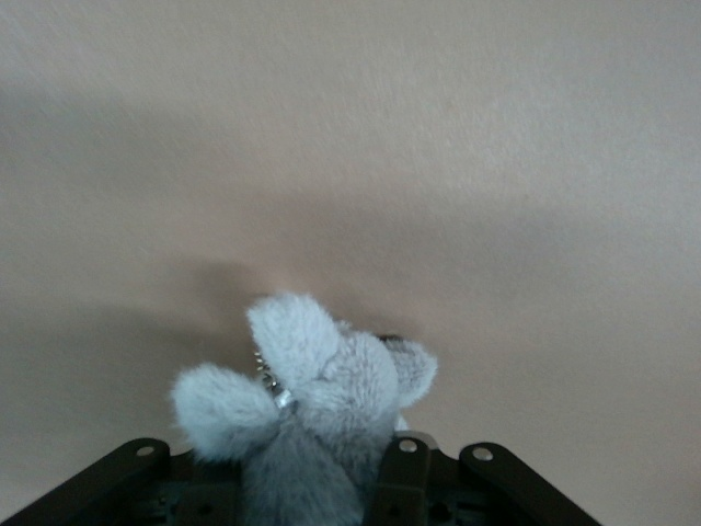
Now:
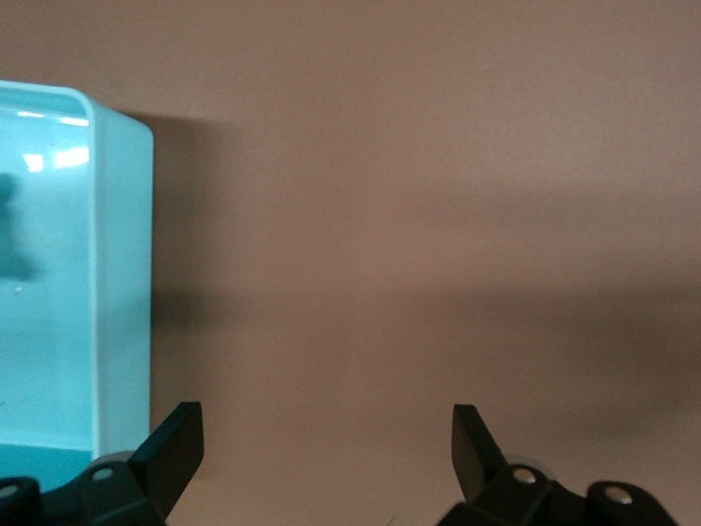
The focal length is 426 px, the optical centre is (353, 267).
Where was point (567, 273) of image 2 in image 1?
[340, 151]
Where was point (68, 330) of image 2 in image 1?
out of view
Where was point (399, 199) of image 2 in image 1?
out of view
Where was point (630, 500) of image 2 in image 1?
on the gripper
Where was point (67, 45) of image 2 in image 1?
out of view
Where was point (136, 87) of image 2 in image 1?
out of view
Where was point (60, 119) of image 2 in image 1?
out of view
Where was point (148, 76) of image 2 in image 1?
out of view
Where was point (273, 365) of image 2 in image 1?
out of view
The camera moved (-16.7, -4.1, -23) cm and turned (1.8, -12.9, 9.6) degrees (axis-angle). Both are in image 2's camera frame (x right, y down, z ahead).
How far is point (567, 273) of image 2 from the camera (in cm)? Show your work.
Match in image 1: (340, 151)
Lens distortion: small
Corrected for the turn = (340, 151) rotated by (-1.8, 12.9, -9.6) degrees = (418, 160)
Shift in x = 418 - 567 = -149 px
Pixels from centre = 418 - 353 = 65 px
Depth = (focal length × move right - pixels from centre × move ahead) / shift = (426 × (-16.7) - 65 × (-23)) / (-149) = (-7114.2 - (-1495)) / (-149) = -5619.2 / (-149) = 37.7 cm
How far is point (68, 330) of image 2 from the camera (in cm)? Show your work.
Match in image 1: out of view, so can't triangulate
Depth by eye ≈ 37.1 cm
